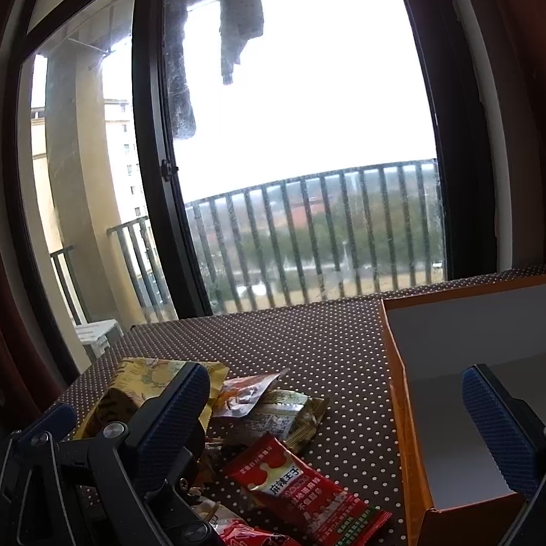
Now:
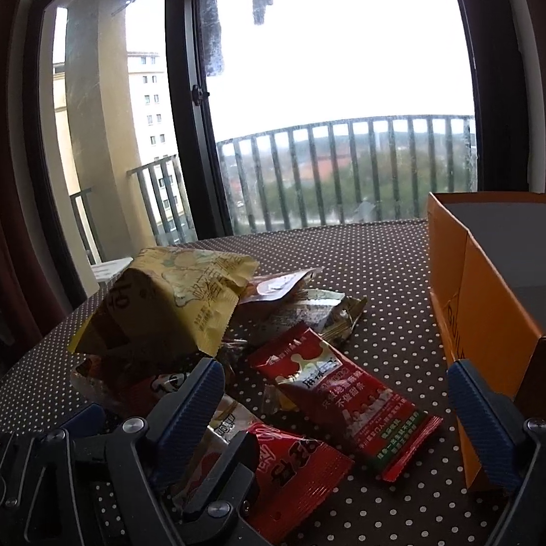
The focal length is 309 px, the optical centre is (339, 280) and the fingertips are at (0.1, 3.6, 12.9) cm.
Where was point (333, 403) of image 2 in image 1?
[296, 506]
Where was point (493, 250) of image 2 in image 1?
[442, 351]
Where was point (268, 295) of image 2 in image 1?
[238, 411]
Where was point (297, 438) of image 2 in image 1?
[268, 534]
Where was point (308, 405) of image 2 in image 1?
[276, 507]
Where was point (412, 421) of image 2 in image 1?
[364, 518]
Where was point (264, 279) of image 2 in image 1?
[234, 385]
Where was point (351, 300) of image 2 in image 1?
[314, 401]
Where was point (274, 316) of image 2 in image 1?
[246, 421]
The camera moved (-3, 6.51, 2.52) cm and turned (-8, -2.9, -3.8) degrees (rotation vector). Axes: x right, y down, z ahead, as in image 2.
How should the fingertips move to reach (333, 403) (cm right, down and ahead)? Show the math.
In image 1: (296, 506)
Lens distortion: too large to triangulate
Depth by eye ≈ 18.9 cm
Right of the camera ≈ -0.4 cm
Down from the camera ≈ 7.9 cm
Offset = (right, down, depth) - fingertips = (-0.4, 7.9, 18.9) - (0.1, 3.6, 12.9) = (-0.5, 4.3, 6.0) cm
Is that point where the fingertips would close? no
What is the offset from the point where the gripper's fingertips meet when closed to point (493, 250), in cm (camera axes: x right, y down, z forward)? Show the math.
In image 1: (442, 351)
Lens distortion: too large to triangulate
Depth by eye ≈ 30.5 cm
Right of the camera ≈ 16.7 cm
Down from the camera ≈ -3.3 cm
Offset = (right, down, depth) - fingertips = (16.7, -3.3, 30.5) - (0.1, 3.6, 12.9) = (16.6, -6.9, 17.6) cm
Is that point where the fingertips would close? no
